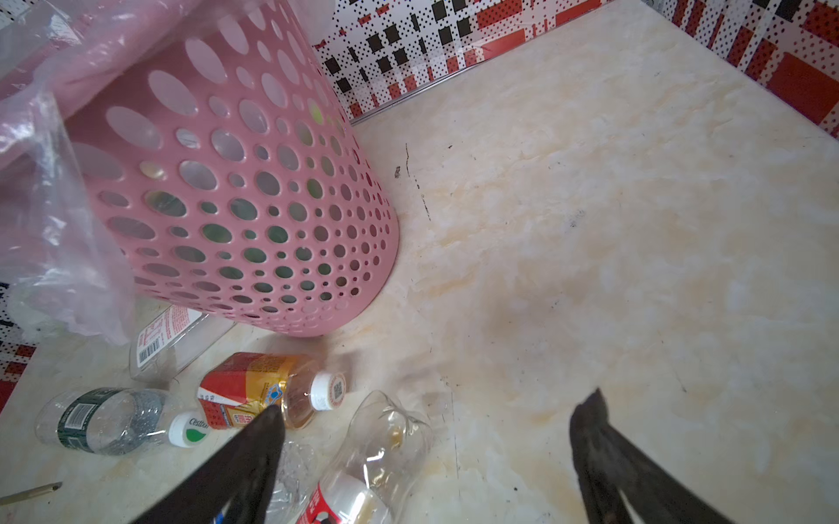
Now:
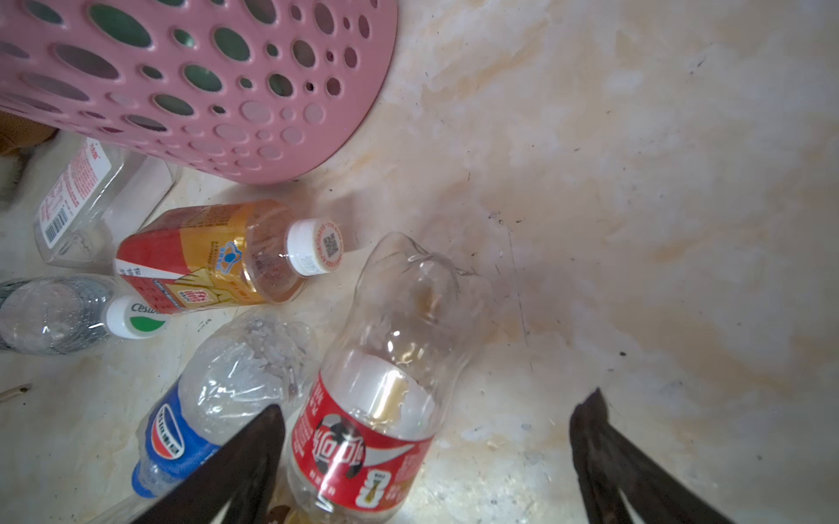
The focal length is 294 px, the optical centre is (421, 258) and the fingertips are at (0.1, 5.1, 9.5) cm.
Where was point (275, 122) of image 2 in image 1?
[318, 312]
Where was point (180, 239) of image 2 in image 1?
[245, 378]
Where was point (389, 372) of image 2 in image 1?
[363, 491]
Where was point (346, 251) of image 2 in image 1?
[347, 392]
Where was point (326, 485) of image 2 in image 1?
out of view
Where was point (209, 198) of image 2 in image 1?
[257, 338]
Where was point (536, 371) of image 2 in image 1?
[463, 499]
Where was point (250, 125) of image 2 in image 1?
[303, 314]
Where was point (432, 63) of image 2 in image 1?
[416, 274]
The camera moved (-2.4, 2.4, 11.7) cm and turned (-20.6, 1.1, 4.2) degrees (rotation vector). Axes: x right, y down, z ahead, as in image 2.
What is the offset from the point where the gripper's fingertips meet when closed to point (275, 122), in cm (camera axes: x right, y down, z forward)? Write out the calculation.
In image 1: (318, 312)
Lens distortion: small, but non-square pixels can throw off triangulation
Estimated depth ≈ 16.2 cm
Right of the camera ≈ -8.1 cm
Down from the camera ≈ -7.0 cm
Offset = (right, down, depth) - fingertips = (-8.1, -7.0, 16.2) - (0.1, 5.1, 9.5) = (-8.2, -12.1, 6.7) cm
Between the fingers? no
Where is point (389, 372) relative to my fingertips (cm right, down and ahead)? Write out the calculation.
In image 1: (363, 491)
Lens distortion: small, but non-square pixels can throw off triangulation
Estimated depth ≈ 12.5 cm
Right of the camera ≈ -1.4 cm
Down from the camera ≈ 4.5 cm
Offset = (right, down, depth) - fingertips = (-1.4, 4.5, 12.5) - (0.1, 5.1, 9.5) = (-1.5, -0.6, 3.0) cm
Between the fingers? no
